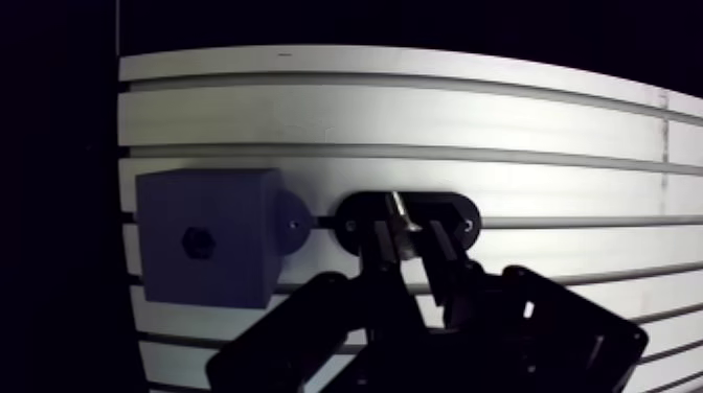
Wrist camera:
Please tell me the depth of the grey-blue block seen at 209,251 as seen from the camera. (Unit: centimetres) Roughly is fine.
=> 21 cm.
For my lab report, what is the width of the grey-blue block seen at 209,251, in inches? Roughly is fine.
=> It measures about 3 in.
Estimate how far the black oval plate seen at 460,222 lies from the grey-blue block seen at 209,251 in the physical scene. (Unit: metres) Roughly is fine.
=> Around 0.17 m, point to point.
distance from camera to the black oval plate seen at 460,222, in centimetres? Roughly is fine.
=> 27 cm.
